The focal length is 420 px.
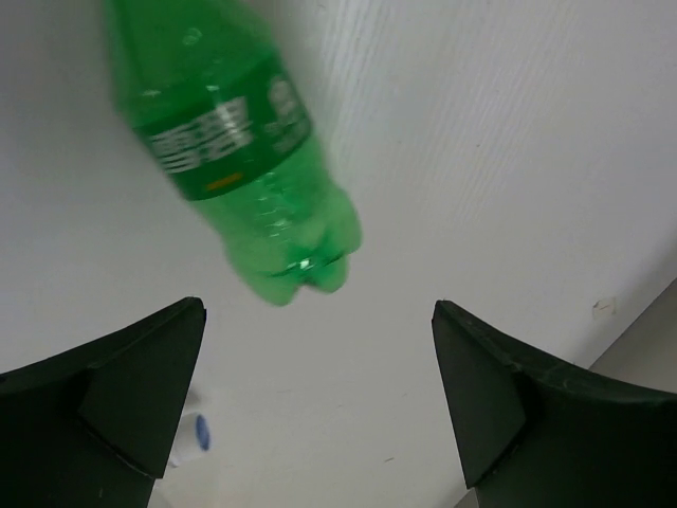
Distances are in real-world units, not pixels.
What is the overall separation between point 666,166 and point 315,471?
39.8 centimetres

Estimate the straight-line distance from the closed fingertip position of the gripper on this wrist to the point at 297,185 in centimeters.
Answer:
4.7

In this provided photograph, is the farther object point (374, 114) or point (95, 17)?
point (374, 114)

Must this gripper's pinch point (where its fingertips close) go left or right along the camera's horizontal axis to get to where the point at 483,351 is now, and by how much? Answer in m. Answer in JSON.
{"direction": "right", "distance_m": 0.041}

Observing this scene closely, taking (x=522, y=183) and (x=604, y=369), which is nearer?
(x=522, y=183)

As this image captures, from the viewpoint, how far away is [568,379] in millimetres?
75

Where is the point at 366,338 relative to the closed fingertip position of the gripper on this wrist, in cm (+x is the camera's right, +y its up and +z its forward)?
(3.2, -4.3, 16.0)

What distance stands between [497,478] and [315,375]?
245mm

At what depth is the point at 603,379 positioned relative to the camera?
2.93 inches

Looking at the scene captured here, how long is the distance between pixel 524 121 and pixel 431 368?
214mm

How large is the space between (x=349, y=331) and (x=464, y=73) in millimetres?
182

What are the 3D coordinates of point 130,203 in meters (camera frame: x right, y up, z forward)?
(-0.100, 0.027, 0.206)

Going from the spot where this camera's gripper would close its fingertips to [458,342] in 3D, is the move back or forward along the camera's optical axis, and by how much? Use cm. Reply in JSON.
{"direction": "back", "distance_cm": 3.3}

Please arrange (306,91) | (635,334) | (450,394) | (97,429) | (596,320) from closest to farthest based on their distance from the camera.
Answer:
(97,429) → (450,394) → (306,91) → (596,320) → (635,334)

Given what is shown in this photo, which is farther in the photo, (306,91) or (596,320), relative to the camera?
(596,320)

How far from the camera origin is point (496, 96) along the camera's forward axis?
0.213m

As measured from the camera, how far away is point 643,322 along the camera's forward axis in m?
0.383

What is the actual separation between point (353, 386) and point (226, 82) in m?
0.275

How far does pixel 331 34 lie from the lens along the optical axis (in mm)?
178

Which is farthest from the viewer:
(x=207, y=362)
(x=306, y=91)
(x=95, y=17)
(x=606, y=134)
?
(x=207, y=362)

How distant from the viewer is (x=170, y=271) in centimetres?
23.6

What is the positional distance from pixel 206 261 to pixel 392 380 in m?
0.197

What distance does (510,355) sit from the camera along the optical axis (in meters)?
0.090

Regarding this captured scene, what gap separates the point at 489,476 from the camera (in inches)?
3.67

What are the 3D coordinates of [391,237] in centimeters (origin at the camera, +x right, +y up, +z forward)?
(3.8, 1.3, 25.6)

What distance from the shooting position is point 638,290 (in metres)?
0.351

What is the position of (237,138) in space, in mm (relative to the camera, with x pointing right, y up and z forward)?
(-31, 40, 139)
